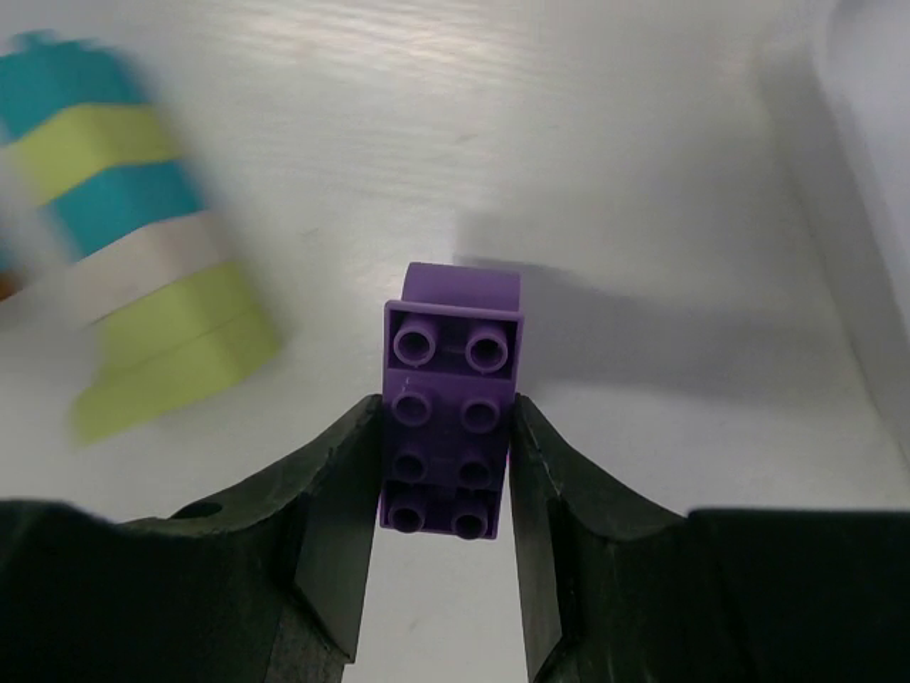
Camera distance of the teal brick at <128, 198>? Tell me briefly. Close to 16.6 cm.
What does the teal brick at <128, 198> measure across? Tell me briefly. 1.8 cm
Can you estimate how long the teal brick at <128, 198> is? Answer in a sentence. It's about 4.1 cm long.
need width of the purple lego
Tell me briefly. Probably around 3.2 cm.
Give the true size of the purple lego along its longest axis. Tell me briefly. About 7.2 cm, I think.
